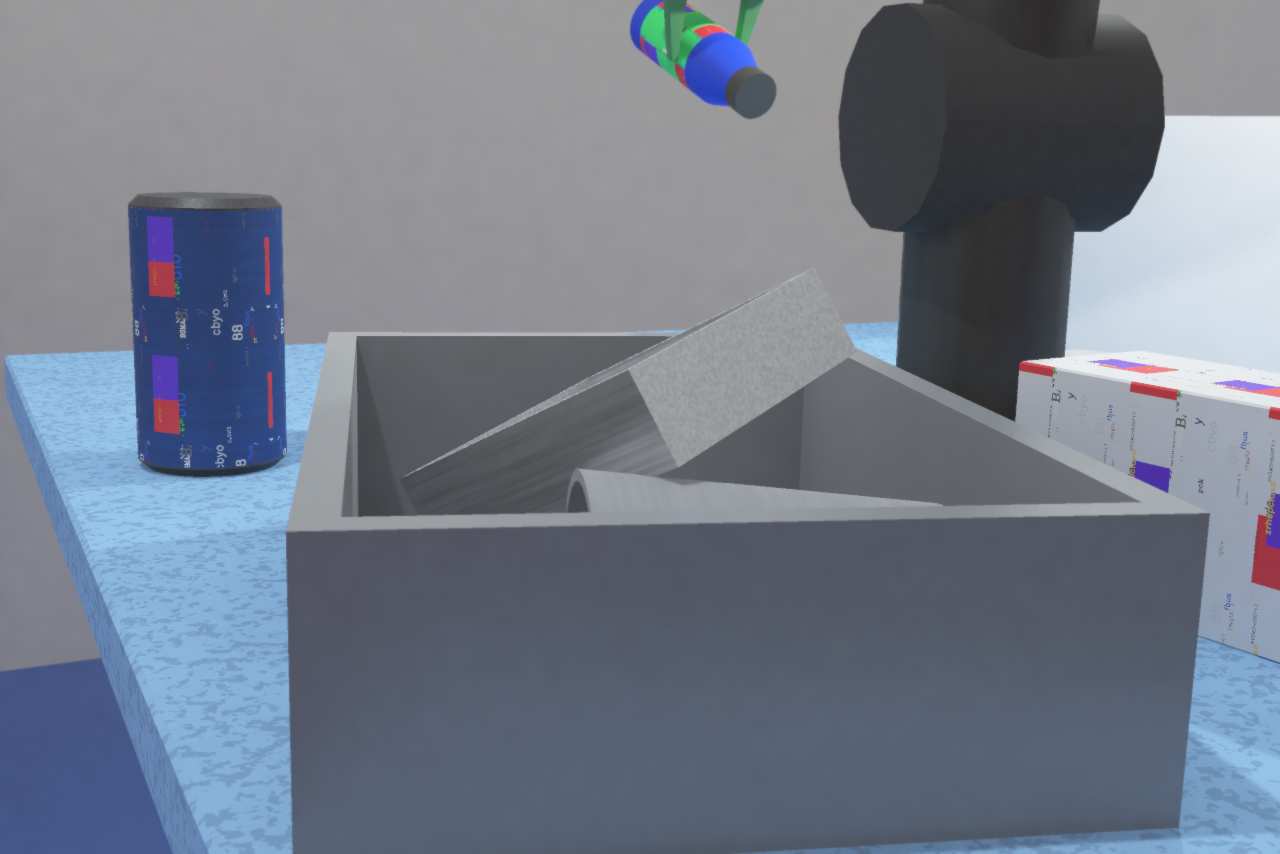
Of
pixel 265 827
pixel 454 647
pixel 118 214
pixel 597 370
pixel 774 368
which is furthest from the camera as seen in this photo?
pixel 118 214

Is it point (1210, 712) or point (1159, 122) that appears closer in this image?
point (1210, 712)

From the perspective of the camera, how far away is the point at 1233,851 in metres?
0.341

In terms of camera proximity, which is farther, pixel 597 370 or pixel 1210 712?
pixel 597 370

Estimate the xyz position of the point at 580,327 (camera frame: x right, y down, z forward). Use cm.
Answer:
(-12.8, -21.4, 327.0)

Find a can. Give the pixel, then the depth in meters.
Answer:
[208,332], 0.658 meters

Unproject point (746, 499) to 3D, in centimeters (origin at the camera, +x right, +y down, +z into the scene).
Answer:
(2.6, 1.8, 37.6)

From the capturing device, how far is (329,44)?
2908 millimetres

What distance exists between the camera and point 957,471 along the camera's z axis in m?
0.456

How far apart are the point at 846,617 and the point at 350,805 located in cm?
11.2

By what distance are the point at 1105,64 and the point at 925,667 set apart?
39.3 cm

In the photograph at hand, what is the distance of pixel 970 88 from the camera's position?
616mm

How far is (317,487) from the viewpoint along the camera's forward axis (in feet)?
1.118

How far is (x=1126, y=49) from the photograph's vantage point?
64.8cm

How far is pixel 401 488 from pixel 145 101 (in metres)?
2.395

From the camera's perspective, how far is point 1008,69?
0.622 metres

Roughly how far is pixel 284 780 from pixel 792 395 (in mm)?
309

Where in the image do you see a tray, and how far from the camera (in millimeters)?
(644, 407), 376 millimeters

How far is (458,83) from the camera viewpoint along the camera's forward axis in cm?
304.3
